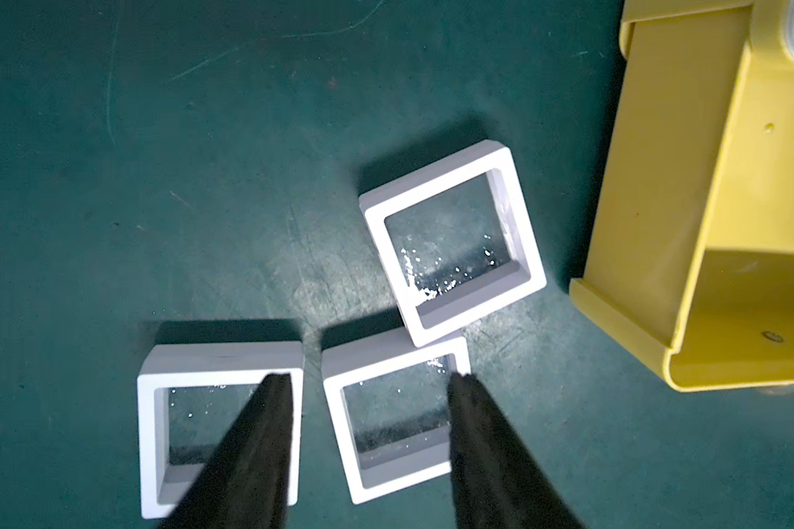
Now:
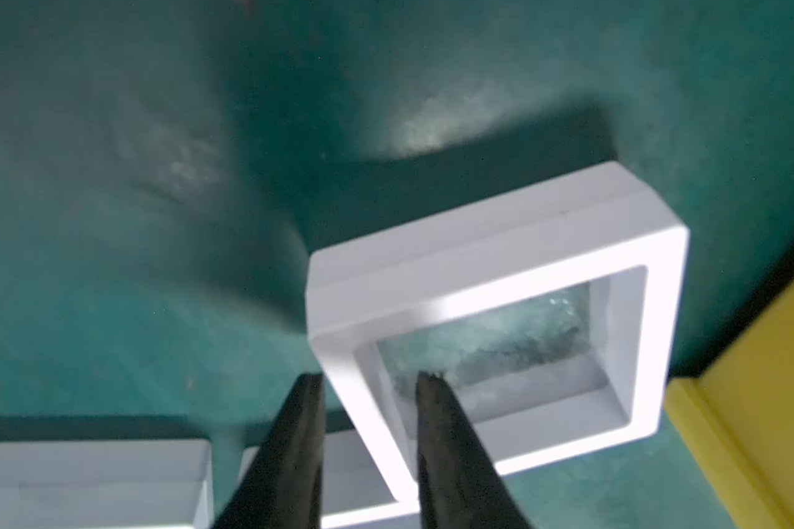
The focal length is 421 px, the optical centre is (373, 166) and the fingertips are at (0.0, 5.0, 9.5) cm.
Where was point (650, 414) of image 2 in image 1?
[539, 269]
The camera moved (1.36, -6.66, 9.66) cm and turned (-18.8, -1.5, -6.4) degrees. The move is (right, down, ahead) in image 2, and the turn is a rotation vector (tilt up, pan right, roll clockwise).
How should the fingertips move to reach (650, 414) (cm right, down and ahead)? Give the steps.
In image 1: (539, 269)
Lens distortion: small
Corrected for the turn = (539, 269) rotated by (18.8, 1.5, 6.4) degrees = (542, 147)
Disparity in y = 147 - 414 = -267 px
Pixels from centre = 147 - 166 = -19 px
Depth = (focal length * move down - pixels from centre * move ahead) / disparity = (421 * (-6.66) - (-19) * 9.66) / (-267) = (-2803.86 - (-183.54)) / (-267) = -2620.32 / (-267) = 9.8 cm
Right of the camera ~ 6.5 cm
Down from the camera ~ 5.4 cm
Offset = (right, down, depth) - fingertips = (6.5, 5.4, 9.8) - (0.0, 5.0, 9.5) = (6.5, 0.4, 0.3) cm
Between the fingers? no
